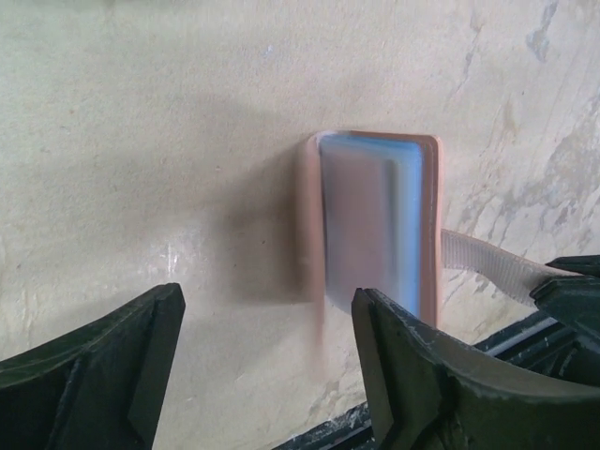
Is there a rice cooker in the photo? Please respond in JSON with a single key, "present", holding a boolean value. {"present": false}
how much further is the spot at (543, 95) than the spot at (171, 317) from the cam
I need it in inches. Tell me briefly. The depth of the spot at (543, 95) exceeds that of the spot at (171, 317) by 7.5 in.
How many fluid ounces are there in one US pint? There are 16 US fluid ounces in one US pint.
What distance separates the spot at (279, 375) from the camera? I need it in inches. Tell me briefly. The camera sees the spot at (279, 375) at a depth of 9.7 in.
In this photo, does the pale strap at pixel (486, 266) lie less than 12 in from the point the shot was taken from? Yes
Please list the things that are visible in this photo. The photo shows dark gripper fingers, a blue and pinkish-brown box-like object, a pale strap, and a light, mottled surface with a dark edge.
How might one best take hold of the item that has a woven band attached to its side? One should open the jaws, align them with the item's opposite sides, and close them gently while keeping the band clear.
